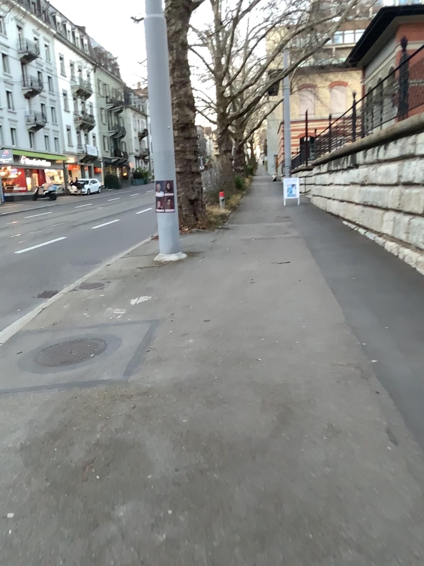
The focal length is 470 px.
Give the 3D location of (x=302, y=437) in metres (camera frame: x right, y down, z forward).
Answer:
(0.54, 0.95, 2.76)

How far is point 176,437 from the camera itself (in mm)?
2883

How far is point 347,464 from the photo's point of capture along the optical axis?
2.48 meters

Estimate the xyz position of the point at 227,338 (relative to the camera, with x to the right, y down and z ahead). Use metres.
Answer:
(0.16, 0.59, 4.49)

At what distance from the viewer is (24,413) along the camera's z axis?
3.40m

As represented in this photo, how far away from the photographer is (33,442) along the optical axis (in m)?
2.99

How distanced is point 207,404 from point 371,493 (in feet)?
4.26

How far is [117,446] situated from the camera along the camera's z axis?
9.34ft

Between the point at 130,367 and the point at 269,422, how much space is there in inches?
59.7

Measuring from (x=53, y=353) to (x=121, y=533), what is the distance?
2663 mm

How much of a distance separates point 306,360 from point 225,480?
164 centimetres

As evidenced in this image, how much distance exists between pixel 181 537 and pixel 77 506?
0.60 metres

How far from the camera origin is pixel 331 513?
215 centimetres

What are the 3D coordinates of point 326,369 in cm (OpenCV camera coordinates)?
(91, 73, 367)

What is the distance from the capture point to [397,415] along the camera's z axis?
291cm

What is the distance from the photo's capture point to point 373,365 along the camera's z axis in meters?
3.66

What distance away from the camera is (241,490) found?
2.34m
